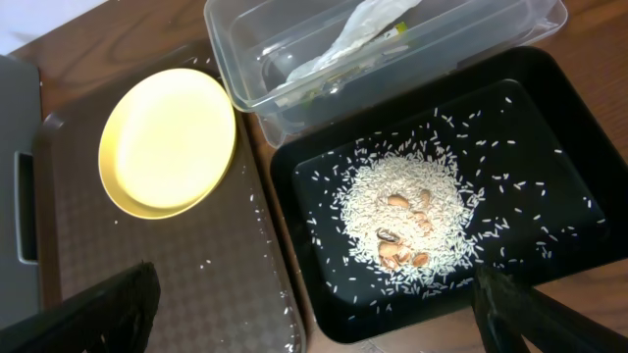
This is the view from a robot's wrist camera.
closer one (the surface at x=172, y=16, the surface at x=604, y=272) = The surface at x=604, y=272
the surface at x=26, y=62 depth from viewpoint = 47.0 cm
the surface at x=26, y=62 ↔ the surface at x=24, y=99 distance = 7.0 cm
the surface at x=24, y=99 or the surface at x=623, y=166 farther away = The surface at x=24, y=99
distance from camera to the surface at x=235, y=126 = 35.8 cm
